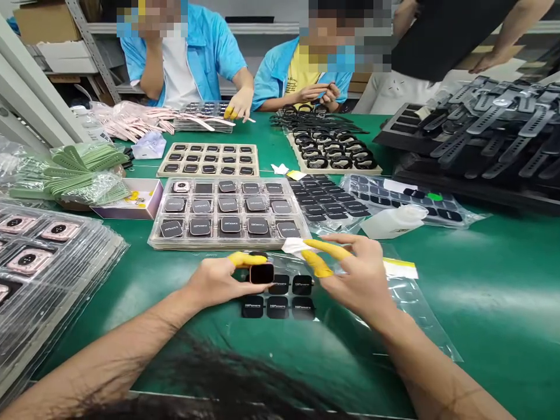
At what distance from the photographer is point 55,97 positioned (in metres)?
0.285

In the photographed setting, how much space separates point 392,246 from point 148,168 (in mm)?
672

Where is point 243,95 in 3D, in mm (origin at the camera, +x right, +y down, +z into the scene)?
(-130, -536, 666)

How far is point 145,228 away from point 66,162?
0.222 m

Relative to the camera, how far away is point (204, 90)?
81.7 cm

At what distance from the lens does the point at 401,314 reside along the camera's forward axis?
288 mm

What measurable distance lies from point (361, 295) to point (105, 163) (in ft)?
1.842

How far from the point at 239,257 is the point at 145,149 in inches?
20.94

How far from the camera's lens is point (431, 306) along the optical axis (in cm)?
41.3

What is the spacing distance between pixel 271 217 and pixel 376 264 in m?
0.184

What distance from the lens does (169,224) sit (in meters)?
0.312

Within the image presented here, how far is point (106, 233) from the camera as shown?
0.233m

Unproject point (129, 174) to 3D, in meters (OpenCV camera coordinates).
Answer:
(-0.436, -0.143, 0.447)

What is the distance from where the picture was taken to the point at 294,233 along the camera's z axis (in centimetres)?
38.1

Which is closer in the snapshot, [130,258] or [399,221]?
[130,258]

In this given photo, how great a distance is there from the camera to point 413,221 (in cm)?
44.1

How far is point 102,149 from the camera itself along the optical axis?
1.095 feet

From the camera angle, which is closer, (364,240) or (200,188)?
(364,240)

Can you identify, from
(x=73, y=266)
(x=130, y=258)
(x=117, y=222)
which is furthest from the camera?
(x=117, y=222)

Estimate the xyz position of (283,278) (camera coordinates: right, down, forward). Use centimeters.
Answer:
(0.4, 15.2, 32.7)

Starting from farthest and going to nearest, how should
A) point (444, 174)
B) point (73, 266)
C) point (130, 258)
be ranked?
point (444, 174), point (130, 258), point (73, 266)

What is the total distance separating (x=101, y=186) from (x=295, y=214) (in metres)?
0.404

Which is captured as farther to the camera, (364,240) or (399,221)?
(399,221)
